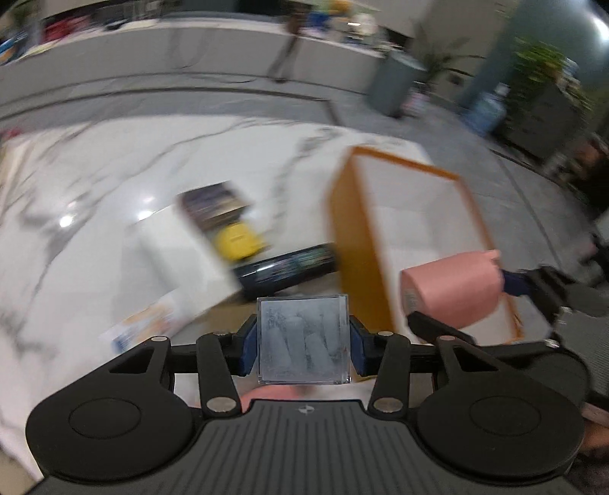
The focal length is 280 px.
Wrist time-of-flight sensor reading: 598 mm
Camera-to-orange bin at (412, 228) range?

19.2 inches

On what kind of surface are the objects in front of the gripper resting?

They are resting on a white, marble-patterned surface with grey veins.

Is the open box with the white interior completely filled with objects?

No, it is not.

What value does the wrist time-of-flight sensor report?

598 mm

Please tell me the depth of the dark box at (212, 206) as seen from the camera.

13.6 inches

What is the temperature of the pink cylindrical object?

The temperature of the pink object cannot be determined from a photo.

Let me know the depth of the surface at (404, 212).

19.6 inches

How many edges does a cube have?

Twelve edges.

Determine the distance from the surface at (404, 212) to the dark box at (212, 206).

13.2 inches

